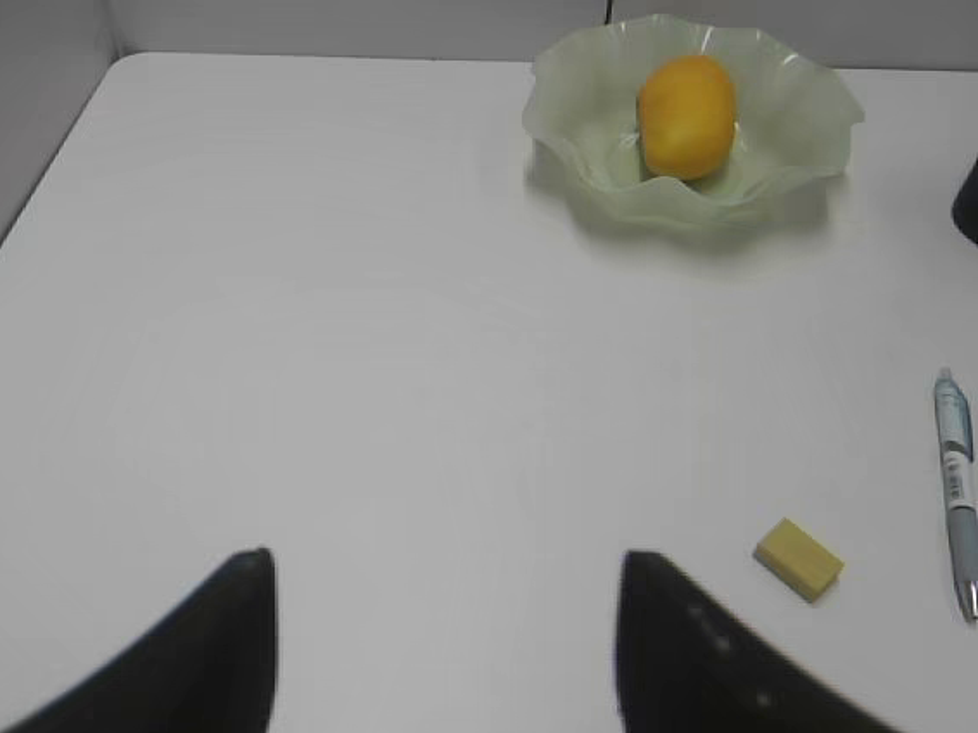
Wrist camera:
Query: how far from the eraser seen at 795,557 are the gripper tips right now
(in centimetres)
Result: 30.9
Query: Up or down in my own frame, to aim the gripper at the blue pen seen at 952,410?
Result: down
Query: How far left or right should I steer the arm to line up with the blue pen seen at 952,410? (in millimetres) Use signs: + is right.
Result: +264
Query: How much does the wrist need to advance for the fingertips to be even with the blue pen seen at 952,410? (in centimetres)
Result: 30.6
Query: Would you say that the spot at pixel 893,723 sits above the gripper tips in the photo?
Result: no
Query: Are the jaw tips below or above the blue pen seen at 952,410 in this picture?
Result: below
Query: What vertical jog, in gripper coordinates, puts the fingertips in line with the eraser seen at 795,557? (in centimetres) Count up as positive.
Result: -13.2
